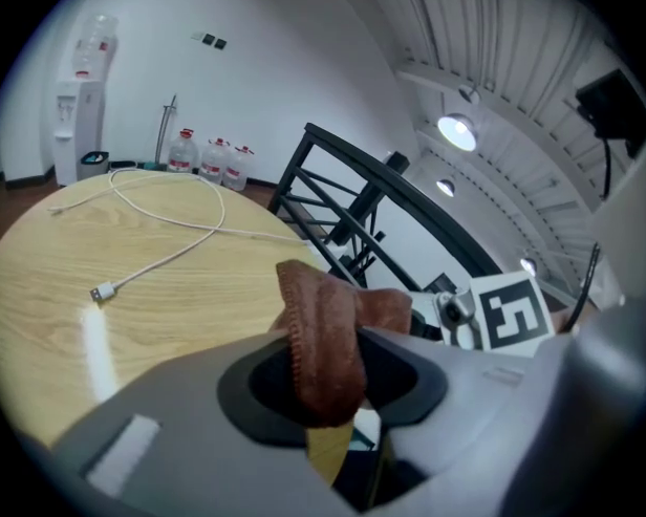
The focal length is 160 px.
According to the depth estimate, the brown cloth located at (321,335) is 91 millimetres from the camera.
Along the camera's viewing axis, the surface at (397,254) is 2947 millimetres out.
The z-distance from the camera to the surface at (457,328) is 116 millimetres.
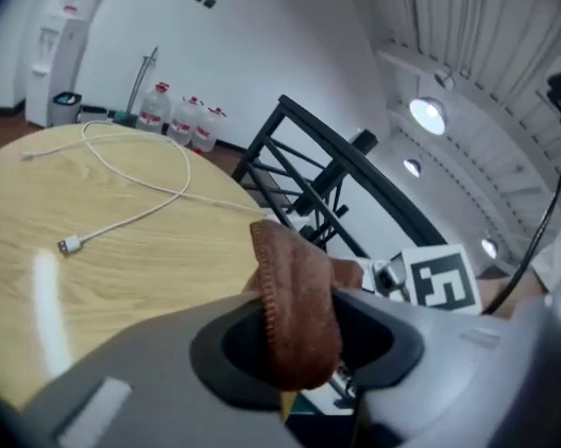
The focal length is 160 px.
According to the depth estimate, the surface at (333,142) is 479 millimetres from the camera.
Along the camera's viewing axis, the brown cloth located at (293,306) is 90 millimetres out.
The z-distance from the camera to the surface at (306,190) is 591 millimetres.
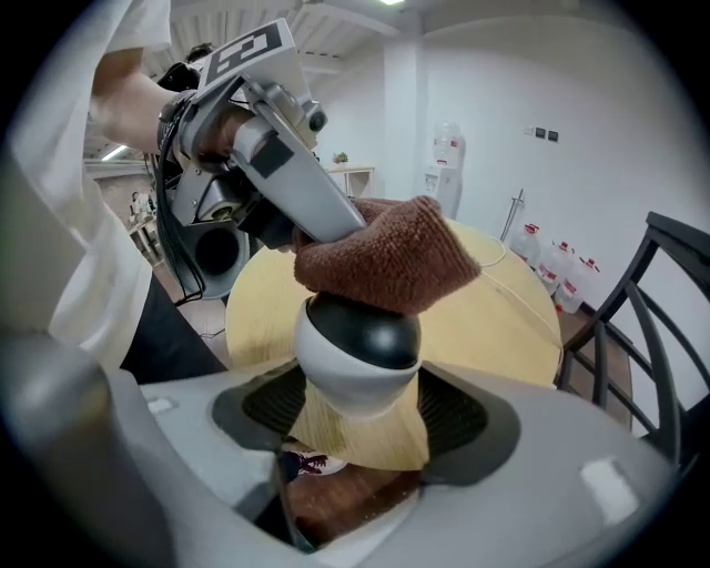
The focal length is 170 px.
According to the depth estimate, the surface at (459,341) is 164 millimetres from the camera.
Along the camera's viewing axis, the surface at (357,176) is 2599 millimetres out.
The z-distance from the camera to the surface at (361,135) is 2064 millimetres.
